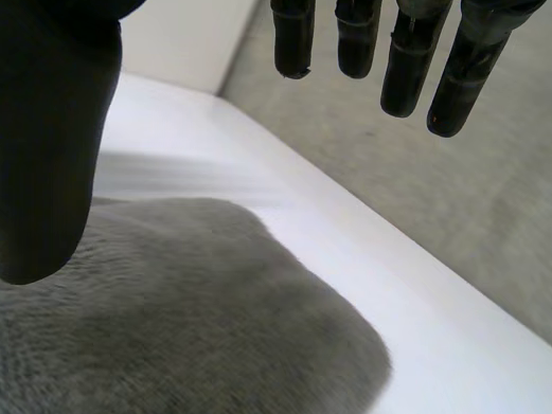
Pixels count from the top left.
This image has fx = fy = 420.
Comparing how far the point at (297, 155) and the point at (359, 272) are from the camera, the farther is the point at (297, 155).
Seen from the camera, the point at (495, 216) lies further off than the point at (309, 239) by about 3.6 inches.
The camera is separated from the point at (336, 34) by 29.0 inches.
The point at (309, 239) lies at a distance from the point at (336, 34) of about 16.7 inches.
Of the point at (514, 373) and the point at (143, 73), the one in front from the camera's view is the point at (514, 373).
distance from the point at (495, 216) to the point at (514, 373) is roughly 8.9 inches
